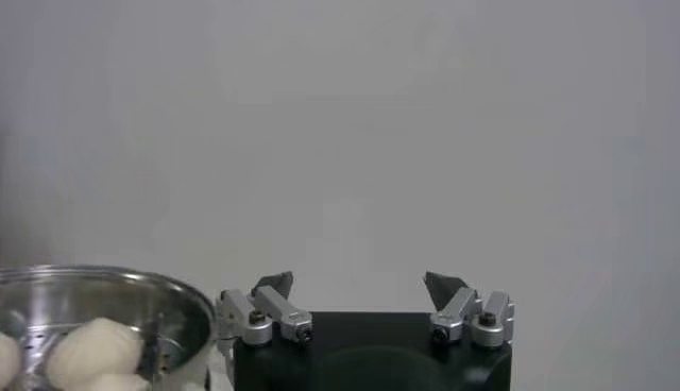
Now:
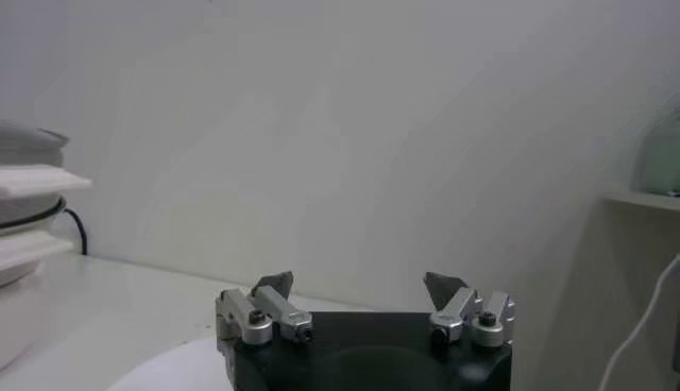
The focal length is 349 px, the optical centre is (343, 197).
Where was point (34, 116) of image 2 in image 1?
[214, 238]
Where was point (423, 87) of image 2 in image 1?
out of view
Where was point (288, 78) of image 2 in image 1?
[466, 214]
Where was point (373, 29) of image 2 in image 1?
[594, 151]
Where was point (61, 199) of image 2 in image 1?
out of view
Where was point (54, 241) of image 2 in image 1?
out of view
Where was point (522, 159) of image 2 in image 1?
out of view
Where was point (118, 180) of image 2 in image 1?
hidden
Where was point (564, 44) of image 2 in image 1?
out of view
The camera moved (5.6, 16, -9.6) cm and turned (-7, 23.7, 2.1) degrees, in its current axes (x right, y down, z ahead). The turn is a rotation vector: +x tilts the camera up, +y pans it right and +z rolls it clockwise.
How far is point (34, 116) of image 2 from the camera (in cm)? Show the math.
Same point in image 1: (214, 238)
Lens distortion: small
With the camera's turn undone = (214, 238) rotated by (7, -23.7, -2.1) degrees = (10, 210)
Parallax in y = 210 - 116 = 94 px
Pixels from centre = 210 - 197 = 13 px
Depth = (focal length * move down - pixels from centre * move ahead) / parallax = (349 * 16 - 13 * (-9.6)) / 94 = (5584 - (-124.8)) / 94 = 5708.8 / 94 = 60.7 cm
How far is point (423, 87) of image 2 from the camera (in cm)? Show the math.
Same point in image 1: out of view, so can't triangulate
Depth by eye ~ 57.5 cm
